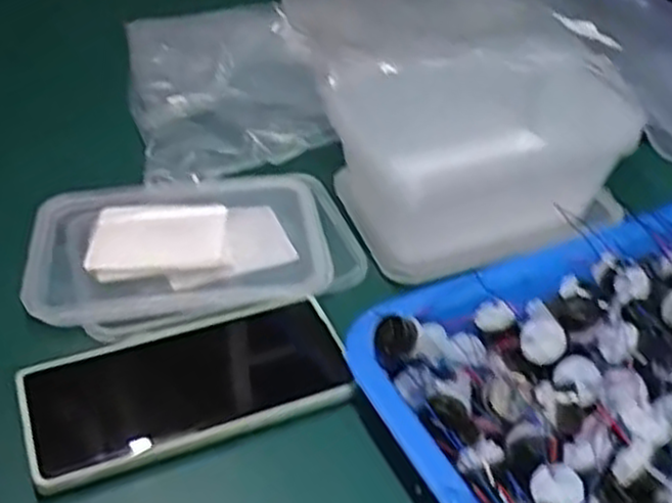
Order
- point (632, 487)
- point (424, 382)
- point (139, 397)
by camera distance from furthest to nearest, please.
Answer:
point (139, 397), point (424, 382), point (632, 487)

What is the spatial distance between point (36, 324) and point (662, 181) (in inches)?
15.61

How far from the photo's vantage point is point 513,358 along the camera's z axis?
1.287ft

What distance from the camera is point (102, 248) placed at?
0.465m

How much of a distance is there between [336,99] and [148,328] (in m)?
0.172

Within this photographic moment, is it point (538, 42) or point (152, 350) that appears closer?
point (152, 350)

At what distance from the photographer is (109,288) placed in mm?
448

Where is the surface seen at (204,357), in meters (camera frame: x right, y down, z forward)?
(-0.072, 0.058, 0.446)

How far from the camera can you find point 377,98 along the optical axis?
0.484 metres

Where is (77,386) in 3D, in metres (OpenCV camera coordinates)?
(-0.134, 0.070, 0.422)

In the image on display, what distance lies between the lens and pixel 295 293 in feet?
1.506

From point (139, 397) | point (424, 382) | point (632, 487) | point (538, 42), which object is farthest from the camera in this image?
point (538, 42)

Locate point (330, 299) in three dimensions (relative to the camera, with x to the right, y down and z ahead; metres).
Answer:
(-0.003, 0.028, 0.470)

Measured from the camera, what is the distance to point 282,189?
52.5 centimetres

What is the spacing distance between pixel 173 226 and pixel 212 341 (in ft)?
0.277

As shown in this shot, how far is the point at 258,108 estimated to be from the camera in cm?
57.4

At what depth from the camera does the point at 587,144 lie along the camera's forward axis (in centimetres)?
48.6

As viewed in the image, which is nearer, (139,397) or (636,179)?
(139,397)

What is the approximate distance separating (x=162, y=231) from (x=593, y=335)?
0.826 feet

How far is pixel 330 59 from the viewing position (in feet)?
1.619

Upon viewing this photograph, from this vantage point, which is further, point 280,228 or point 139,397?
point 280,228

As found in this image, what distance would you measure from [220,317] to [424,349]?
0.118m

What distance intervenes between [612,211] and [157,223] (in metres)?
0.289
